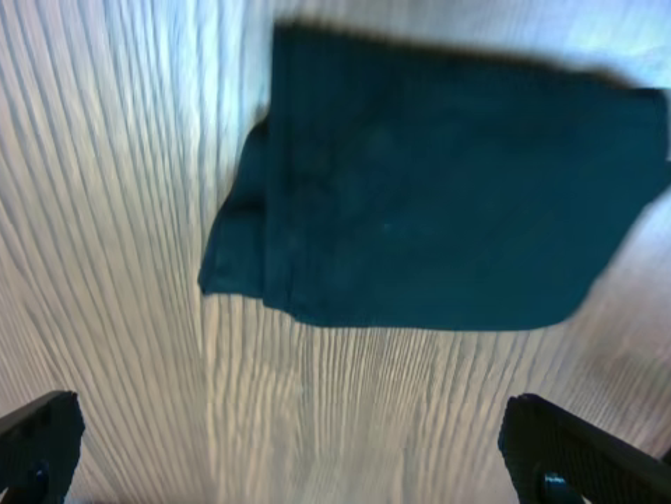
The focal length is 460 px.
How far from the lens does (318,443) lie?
380mm

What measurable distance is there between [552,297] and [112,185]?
245 millimetres

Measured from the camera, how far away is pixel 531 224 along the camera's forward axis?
0.740 ft

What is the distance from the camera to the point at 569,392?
347 millimetres

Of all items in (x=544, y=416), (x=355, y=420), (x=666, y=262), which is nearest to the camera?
(x=544, y=416)

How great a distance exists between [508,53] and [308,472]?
1.179 ft

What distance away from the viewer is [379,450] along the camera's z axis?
385mm

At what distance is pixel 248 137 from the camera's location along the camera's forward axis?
0.211m

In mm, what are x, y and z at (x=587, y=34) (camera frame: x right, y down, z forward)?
(111, -96, 211)

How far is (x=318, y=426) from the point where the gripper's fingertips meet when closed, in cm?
29.2

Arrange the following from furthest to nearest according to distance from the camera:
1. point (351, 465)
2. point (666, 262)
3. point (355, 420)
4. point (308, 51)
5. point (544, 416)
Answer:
point (351, 465)
point (355, 420)
point (666, 262)
point (308, 51)
point (544, 416)

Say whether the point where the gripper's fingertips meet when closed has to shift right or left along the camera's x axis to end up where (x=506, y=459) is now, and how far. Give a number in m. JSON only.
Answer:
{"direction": "right", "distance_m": 0.045}

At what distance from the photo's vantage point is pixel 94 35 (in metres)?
0.201

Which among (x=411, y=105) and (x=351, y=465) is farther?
(x=351, y=465)

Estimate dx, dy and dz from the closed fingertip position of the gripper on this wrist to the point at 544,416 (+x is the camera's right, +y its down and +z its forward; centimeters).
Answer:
(4.7, -0.5, -0.9)

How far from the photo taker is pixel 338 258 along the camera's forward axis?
0.224 m

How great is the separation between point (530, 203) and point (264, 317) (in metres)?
0.173

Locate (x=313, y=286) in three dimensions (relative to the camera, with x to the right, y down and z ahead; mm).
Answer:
(-12, 17, 230)

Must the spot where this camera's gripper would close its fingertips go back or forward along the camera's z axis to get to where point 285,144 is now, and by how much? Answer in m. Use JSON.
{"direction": "forward", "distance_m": 0.111}

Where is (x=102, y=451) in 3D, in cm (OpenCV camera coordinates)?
(-20.9, 17.9, 38.7)

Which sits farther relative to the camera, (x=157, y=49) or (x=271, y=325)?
(x=271, y=325)

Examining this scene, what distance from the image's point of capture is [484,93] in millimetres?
209

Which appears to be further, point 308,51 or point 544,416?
point 308,51

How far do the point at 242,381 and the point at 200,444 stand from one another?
94 millimetres

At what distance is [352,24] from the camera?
20.4 centimetres

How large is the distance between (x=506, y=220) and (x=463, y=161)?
0.119 ft
